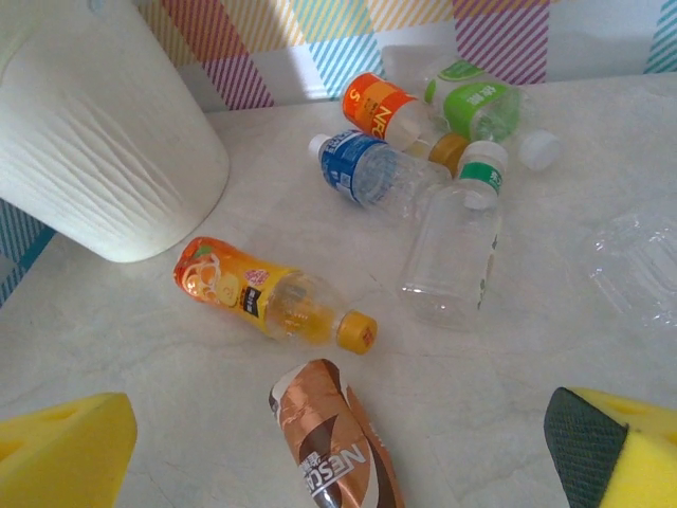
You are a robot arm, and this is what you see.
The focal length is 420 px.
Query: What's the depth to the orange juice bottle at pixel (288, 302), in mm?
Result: 339 millimeters
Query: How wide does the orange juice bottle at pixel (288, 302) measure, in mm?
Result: 57 millimeters
